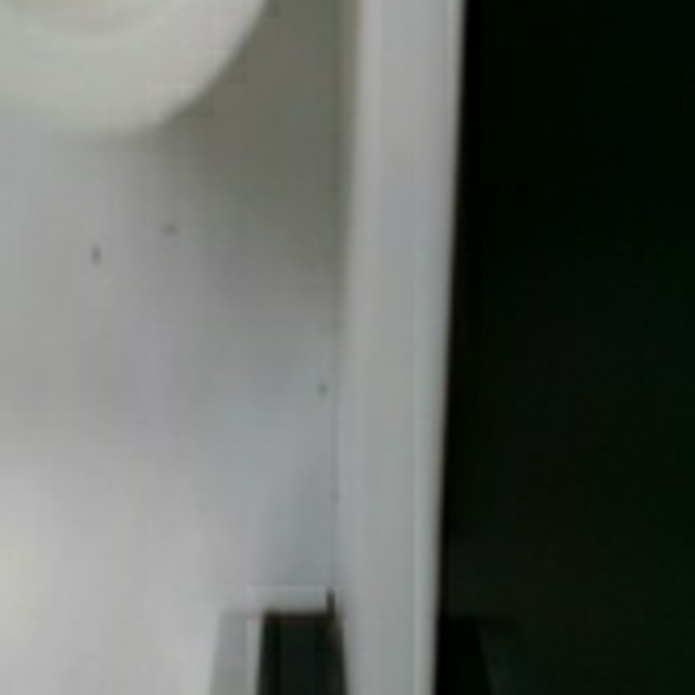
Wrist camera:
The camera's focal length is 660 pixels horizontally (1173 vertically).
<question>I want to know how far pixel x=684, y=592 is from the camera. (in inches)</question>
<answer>Roughly 4.2 inches.</answer>
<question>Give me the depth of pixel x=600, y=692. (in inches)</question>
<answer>Roughly 4.3 inches.</answer>
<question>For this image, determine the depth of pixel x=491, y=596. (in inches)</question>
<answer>Roughly 4.0 inches.</answer>
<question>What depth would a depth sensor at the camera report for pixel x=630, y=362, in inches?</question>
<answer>Roughly 3.8 inches.</answer>
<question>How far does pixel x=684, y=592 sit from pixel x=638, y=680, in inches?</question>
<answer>Roughly 0.4 inches.</answer>
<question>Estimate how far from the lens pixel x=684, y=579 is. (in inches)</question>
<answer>Roughly 4.1 inches.</answer>
